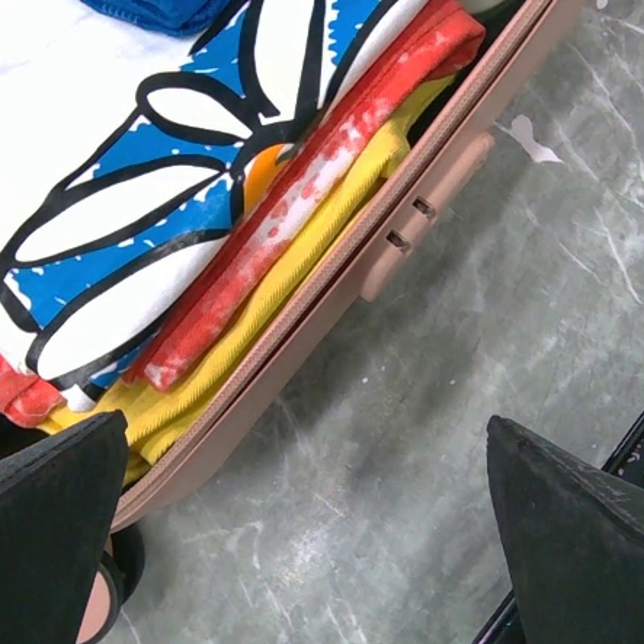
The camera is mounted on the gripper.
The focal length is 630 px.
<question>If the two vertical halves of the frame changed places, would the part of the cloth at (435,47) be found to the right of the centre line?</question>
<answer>no</answer>
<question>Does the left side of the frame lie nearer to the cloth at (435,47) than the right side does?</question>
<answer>no</answer>
